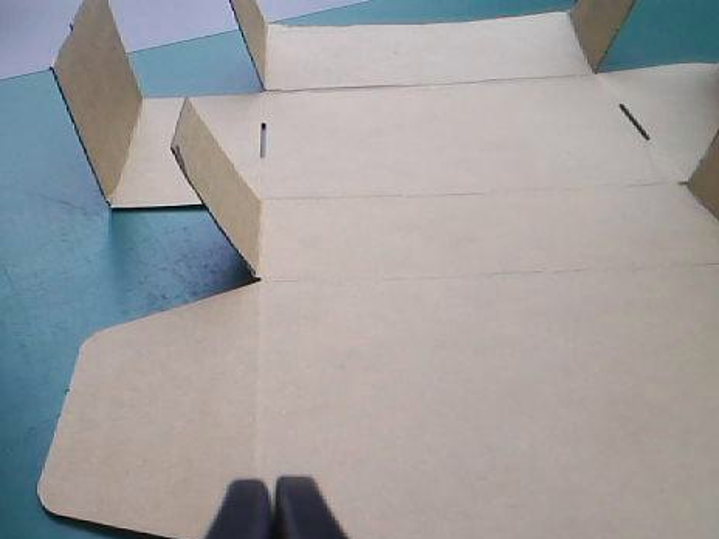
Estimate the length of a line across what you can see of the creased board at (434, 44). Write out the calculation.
Physical size: about 29.0 cm
Endpoints: (247, 44), (578, 44)
Apparent size = 578 - 247 = 331 px
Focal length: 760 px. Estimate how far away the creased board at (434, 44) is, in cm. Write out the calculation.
Distance = focal length * physical size / apparent size = 760 * 29.0 / 331 = 66.6 cm
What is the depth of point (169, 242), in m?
0.48
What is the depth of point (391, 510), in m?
0.32
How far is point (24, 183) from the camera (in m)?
0.55
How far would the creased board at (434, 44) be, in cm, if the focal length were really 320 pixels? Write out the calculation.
Distance = focal length * physical size / apparent size = 320 * 29.0 / 331 = 28.0 cm
